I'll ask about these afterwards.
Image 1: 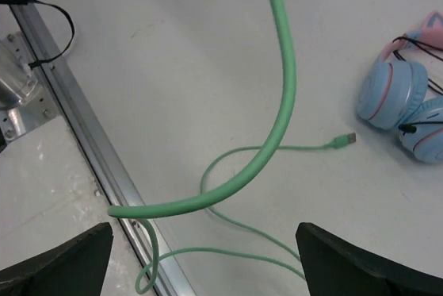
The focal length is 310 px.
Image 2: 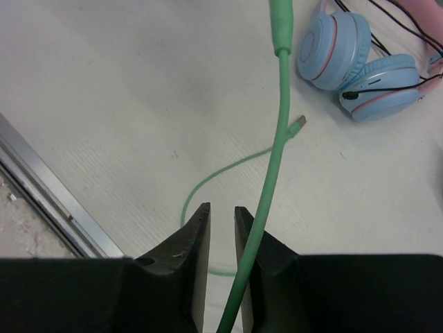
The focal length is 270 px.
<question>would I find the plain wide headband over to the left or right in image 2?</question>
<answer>right</answer>
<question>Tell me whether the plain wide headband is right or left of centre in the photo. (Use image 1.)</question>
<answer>right</answer>
